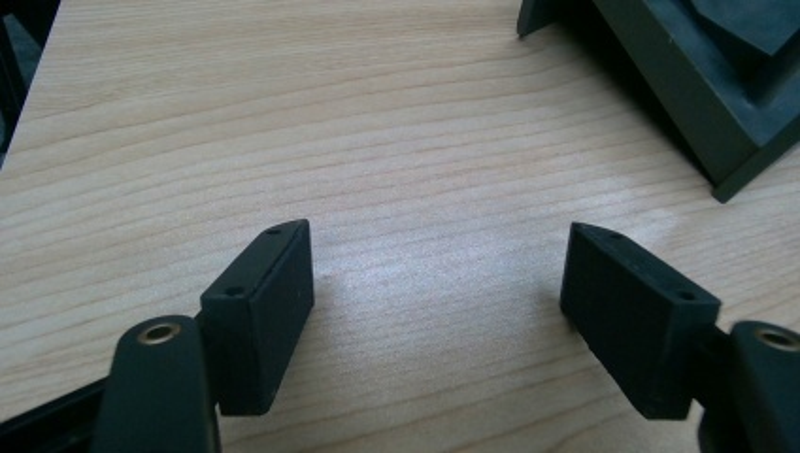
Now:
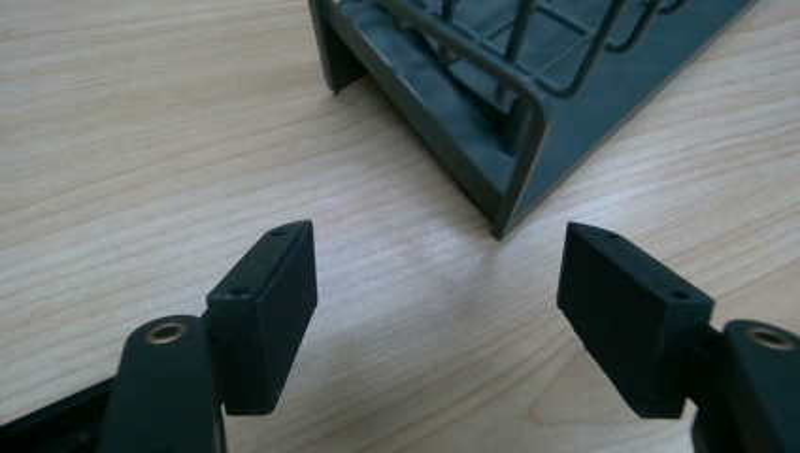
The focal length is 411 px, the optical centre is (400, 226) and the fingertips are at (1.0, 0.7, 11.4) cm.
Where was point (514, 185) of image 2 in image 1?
[781, 135]
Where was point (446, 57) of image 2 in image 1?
out of view
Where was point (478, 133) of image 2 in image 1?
[721, 77]
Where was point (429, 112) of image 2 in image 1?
[676, 44]
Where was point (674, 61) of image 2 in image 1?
out of view
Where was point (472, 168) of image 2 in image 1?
[720, 113]
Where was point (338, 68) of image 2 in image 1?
[536, 8]
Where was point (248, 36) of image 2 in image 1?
out of view
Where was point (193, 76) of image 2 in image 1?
[370, 7]
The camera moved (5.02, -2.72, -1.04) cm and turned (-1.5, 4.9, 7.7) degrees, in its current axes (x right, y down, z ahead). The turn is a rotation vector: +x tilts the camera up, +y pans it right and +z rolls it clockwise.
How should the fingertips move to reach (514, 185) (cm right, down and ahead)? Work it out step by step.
In image 1: (781, 135)
Lens distortion: small
With the camera's turn undone = (781, 135) rotated by (1.5, -4.9, -7.7) degrees = (708, 85)
Shift in x = 708 − 514 = 194 px
Pixels from centre = 708 − 400 = 308 px
Depth = (focal length × move right − pixels from centre × move ahead) / shift = (411 × 5.02 − 308 × (-1.04)) / 194 = (2063.22 − (-320.32)) / 194 = 2383.54 / 194 = 12.3 cm
Right of the camera = (x − centre x) × depth / focal length = (514 − 400) × 12.3 / 411 = 3.4 cm
Down from the camera = (y − centre y) × depth / focal length = (185 − 226) × 12.3 / 411 = -1.2 cm
From the fingertips = (right, down, depth) − fingertips = (3.4, -1.2, 12.3) − (1.0, 0.7, 11.4) = (2.4, -1.9, 0.9) cm
Would the fingertips close on that exact spot? maybe
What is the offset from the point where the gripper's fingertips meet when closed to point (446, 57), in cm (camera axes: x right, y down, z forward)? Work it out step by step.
In image 1: out of view, so can't triangulate
Depth by eye ≈ 13.3 cm
Right of the camera = (x − centre x) × depth / focal length = (446 − 400) × 13.3 / 411 = 1.5 cm
Down from the camera = (y − centre y) × depth / focal length = (57 − 226) × 13.3 / 411 = -5.5 cm
From the fingertips = (right, down, depth) − fingertips = (1.5, -5.5, 13.3) − (1.0, 0.7, 11.4) = (0.5, -6.2, 1.9) cm
Would the fingertips close on that exact spot? no
